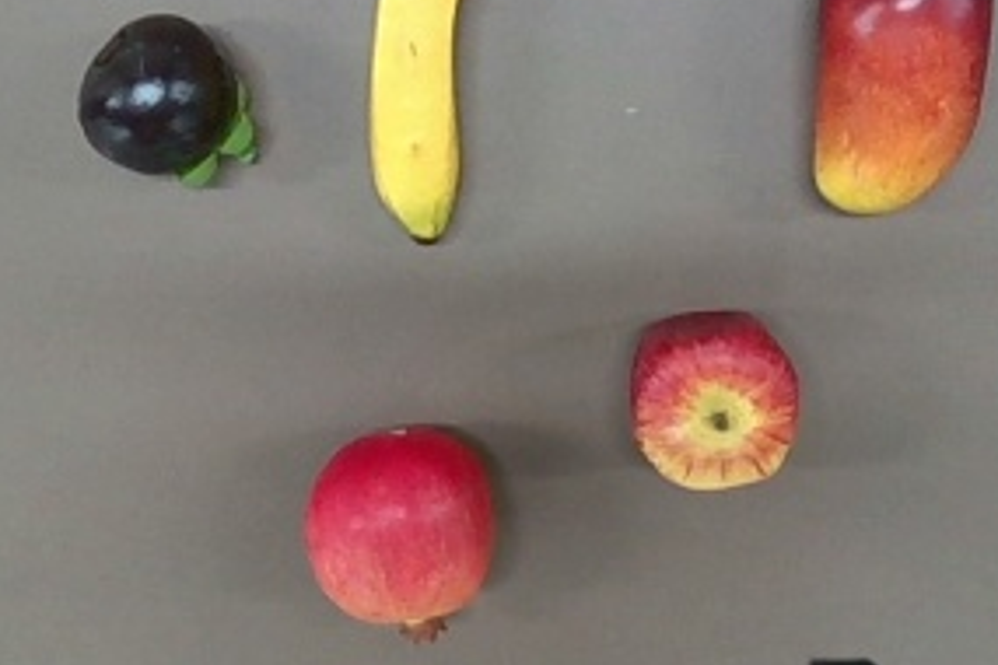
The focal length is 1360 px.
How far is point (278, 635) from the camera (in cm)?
60.3
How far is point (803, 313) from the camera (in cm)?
56.3
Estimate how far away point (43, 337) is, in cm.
58.6
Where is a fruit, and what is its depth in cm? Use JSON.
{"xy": [905, 1], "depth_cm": 48.3}
